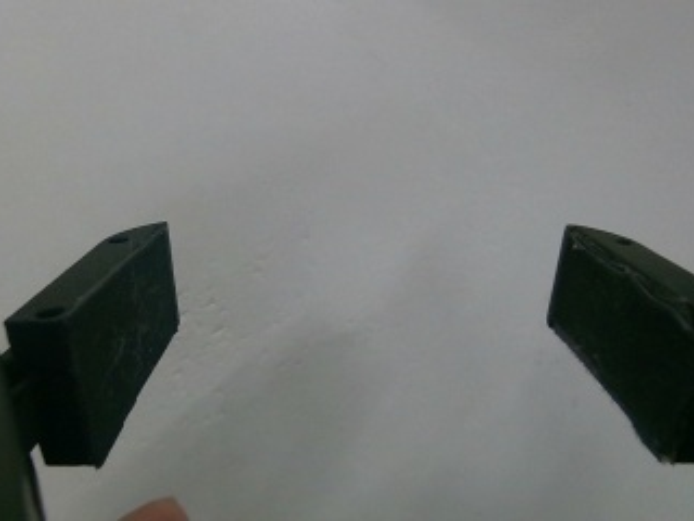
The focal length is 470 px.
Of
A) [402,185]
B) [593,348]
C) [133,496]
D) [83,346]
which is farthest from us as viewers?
[402,185]

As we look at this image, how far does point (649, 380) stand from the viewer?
0.252 feet

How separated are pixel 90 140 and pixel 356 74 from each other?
108 mm

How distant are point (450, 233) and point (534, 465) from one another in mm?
76

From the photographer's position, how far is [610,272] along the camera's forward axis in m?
0.085

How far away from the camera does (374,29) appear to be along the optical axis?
21.0cm

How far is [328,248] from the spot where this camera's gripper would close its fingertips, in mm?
52

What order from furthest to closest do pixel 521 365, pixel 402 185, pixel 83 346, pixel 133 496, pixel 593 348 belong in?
pixel 402 185 → pixel 521 365 → pixel 133 496 → pixel 593 348 → pixel 83 346

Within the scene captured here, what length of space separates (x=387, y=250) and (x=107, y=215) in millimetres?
97

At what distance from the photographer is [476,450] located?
13.3 cm

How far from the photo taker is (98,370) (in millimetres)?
73

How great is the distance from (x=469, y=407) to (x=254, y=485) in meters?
0.064

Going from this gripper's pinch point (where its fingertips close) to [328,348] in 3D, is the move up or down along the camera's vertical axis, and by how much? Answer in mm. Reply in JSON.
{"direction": "down", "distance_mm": 31}

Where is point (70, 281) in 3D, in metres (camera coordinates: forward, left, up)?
(0.076, 0.045, -0.003)

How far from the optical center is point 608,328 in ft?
0.282

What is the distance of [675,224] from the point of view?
0.172m

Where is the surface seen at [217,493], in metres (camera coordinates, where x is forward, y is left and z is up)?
(0.124, 0.035, -0.062)

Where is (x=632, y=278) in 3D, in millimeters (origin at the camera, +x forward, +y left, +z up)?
(80, -48, -3)

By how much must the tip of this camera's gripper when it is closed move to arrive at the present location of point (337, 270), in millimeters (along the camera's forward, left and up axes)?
(48, 5, -8)

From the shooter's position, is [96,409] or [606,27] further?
[606,27]

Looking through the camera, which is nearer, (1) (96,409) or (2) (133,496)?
(1) (96,409)

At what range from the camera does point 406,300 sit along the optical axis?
152 mm

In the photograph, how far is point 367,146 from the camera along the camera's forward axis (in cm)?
18.0

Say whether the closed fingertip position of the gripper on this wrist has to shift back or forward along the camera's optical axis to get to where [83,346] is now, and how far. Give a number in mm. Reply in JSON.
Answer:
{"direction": "back", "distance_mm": 39}

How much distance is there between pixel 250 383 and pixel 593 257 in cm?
9.6

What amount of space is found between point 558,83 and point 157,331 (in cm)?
18.9

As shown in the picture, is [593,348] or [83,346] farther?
[593,348]
